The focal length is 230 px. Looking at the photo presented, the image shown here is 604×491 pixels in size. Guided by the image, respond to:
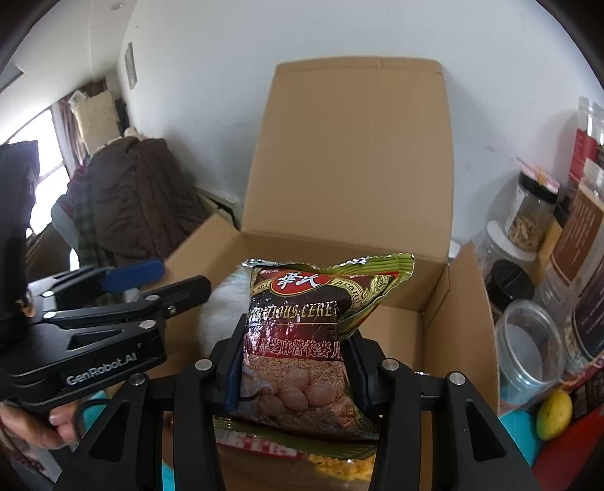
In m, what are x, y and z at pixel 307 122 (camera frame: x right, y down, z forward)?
(0.012, -0.155, 0.234)

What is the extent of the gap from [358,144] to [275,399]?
0.233 metres

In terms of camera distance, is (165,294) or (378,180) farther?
(378,180)

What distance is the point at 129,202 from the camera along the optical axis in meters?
0.523

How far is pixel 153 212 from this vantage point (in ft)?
1.932

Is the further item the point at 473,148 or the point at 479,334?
the point at 473,148

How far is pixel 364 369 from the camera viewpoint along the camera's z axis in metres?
0.076

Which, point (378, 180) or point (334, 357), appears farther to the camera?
point (378, 180)

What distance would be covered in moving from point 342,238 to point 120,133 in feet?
9.270

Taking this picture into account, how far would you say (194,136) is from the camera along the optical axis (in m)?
0.729

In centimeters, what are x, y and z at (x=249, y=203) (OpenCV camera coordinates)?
(-5.6, -6.4, 26.2)

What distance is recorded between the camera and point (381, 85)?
19.9 cm

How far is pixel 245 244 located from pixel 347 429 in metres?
0.238

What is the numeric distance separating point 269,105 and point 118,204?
529mm

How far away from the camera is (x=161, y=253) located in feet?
2.036

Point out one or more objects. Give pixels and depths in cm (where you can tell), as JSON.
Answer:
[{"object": "open cardboard box", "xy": [351, 170], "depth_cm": 22.1}, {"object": "yellow fruit", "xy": [553, 414]}]

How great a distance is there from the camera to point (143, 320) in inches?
3.48

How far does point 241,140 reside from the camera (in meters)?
0.551
